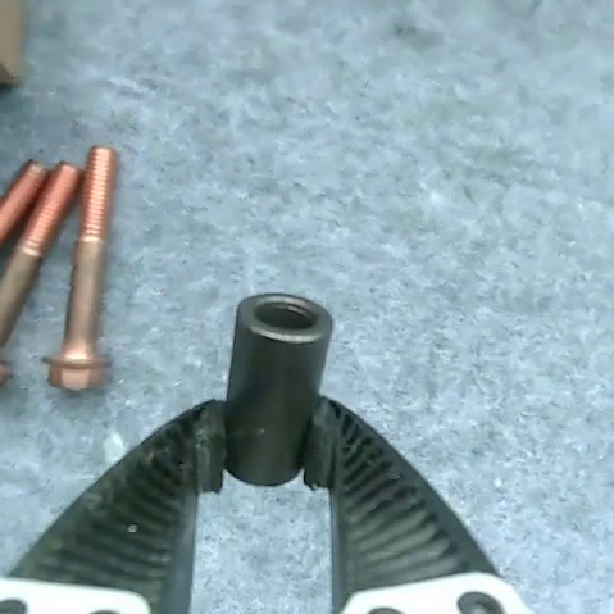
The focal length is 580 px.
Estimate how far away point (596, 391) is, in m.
0.201
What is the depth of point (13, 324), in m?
0.180
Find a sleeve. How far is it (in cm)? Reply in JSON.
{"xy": [278, 358], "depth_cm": 10.6}
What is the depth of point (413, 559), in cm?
8.3
